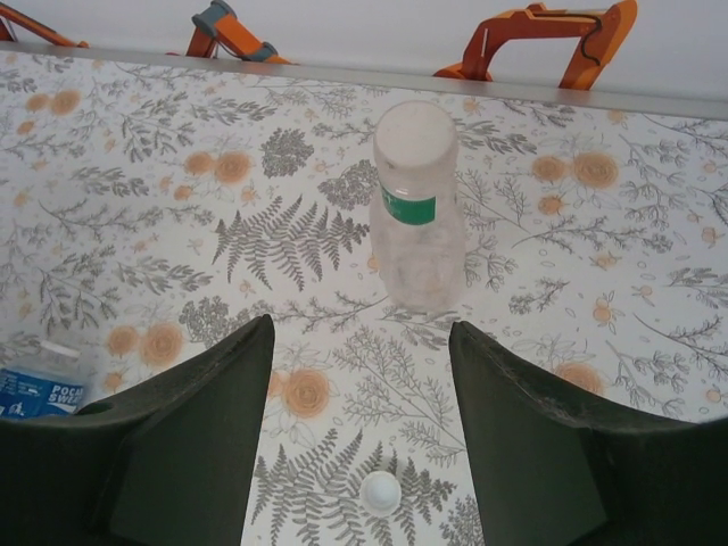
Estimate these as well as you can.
<question>If the gripper were directly over the blue label at (26,395) but should be over the white bottle cap at (380,494), which way should it shift to correct the error, right or left?
Options: left | right</question>
<answer>right</answer>
<question>Which of the blue label at (26,395) or the white bottle cap at (380,494) survives longer if the picture is cropped downward from its top?
Options: the blue label | the white bottle cap</question>
<answer>the white bottle cap</answer>
<question>To put a marker next to the white bottle cap at (380,494) on the side farthest from the blue label at (26,395), should it go on the left or right of the white bottle cap at (380,494) in the photo?
Options: left | right</question>
<answer>right</answer>
